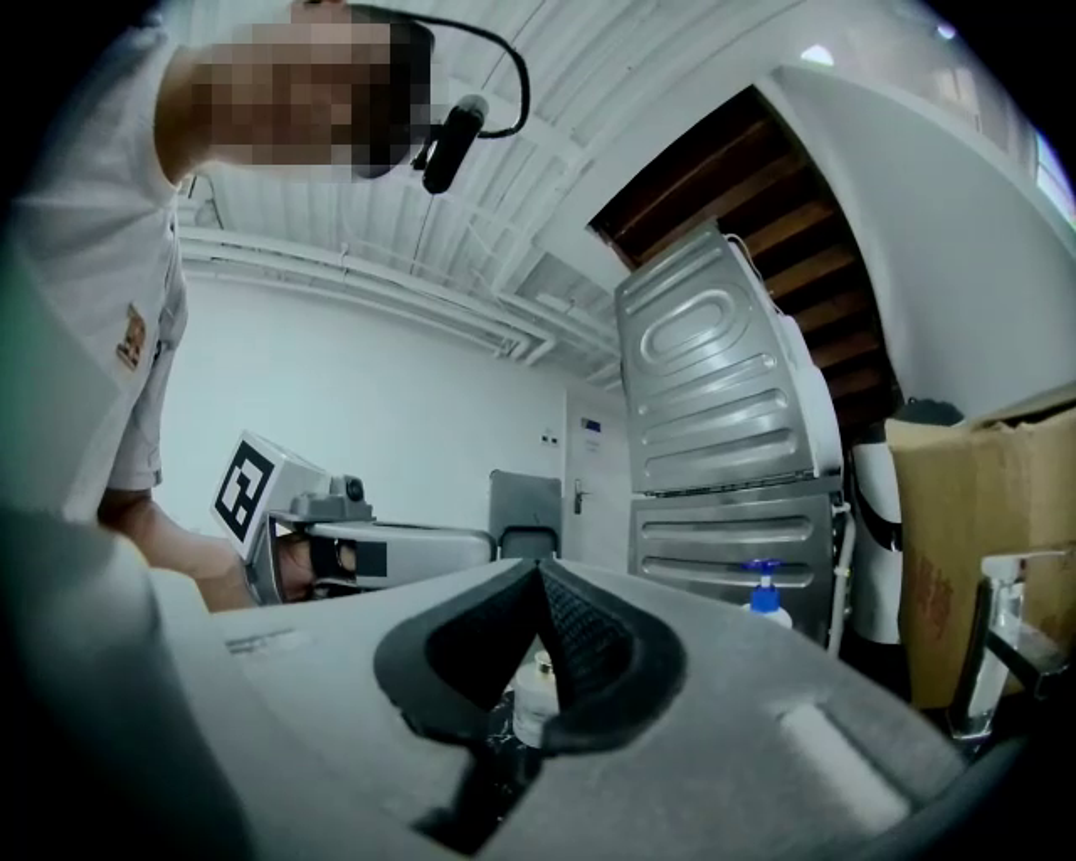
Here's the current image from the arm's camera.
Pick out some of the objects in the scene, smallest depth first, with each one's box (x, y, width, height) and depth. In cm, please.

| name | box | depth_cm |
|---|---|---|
| silver metal cabinet | [615, 224, 226, 420] | 49.8 |
| gray chair | [488, 471, 74, 87] | 188.0 |

